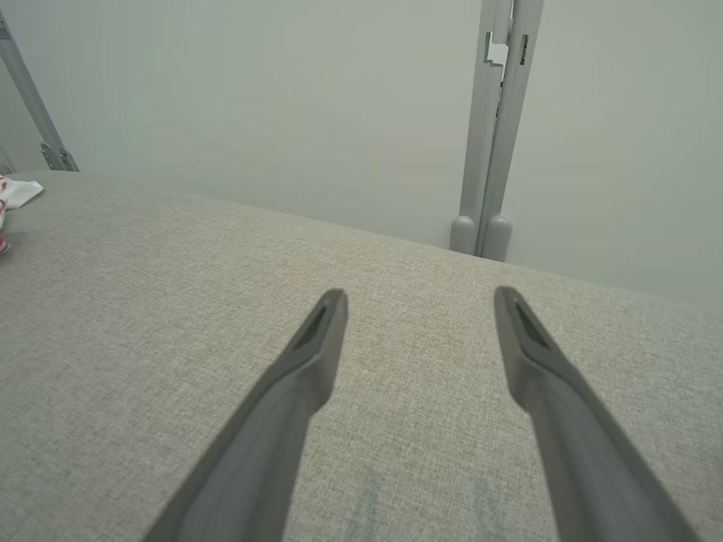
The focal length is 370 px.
Of the pair the spot at (473, 274) and the spot at (373, 114), the one farther out is the spot at (373, 114).
Of the pair the spot at (434, 195) and the spot at (114, 321), the one farther out is the spot at (434, 195).
Of the pair the spot at (650, 47) and the spot at (223, 362), the one farther out is the spot at (650, 47).
Along the camera's viewing axis, the spot at (92, 143) is 88 centimeters out.
Straight-line distance, the spot at (223, 362) to the spot at (114, 321): 9 centimeters.
